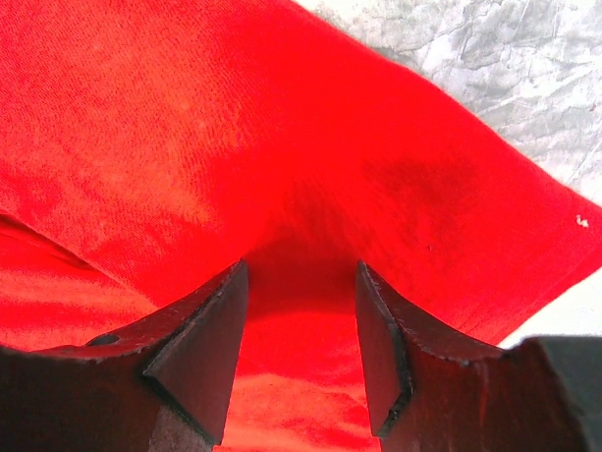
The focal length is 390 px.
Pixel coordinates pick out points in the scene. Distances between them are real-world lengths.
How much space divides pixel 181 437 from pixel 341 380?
10.9 centimetres

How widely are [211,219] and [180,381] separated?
2.94 inches

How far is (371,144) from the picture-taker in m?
0.136

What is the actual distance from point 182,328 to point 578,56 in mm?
161

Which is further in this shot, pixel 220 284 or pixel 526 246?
pixel 526 246

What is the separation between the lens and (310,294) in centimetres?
16.0

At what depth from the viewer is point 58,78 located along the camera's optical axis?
0.121 meters

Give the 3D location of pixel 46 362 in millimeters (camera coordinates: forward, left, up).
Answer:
(43, 28, -15)

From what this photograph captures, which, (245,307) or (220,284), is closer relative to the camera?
(220,284)

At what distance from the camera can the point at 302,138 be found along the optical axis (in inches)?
5.26

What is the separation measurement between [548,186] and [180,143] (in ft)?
0.447

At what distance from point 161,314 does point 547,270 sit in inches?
5.77

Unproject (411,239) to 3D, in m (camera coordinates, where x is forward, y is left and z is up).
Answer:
(0.152, -0.044, -0.005)

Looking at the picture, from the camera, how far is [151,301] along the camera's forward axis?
0.490 ft

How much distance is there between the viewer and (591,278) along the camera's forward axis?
183mm

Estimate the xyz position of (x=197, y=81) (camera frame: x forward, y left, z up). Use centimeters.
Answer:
(12.4, 3.3, 4.6)

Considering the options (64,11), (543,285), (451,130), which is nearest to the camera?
(64,11)

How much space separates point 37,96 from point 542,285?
0.198 metres

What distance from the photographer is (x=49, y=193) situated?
13.5cm

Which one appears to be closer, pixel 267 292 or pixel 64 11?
pixel 64 11

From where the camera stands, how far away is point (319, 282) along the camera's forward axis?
0.520 feet

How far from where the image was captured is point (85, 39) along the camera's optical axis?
117 millimetres

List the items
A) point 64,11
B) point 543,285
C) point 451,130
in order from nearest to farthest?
point 64,11, point 451,130, point 543,285
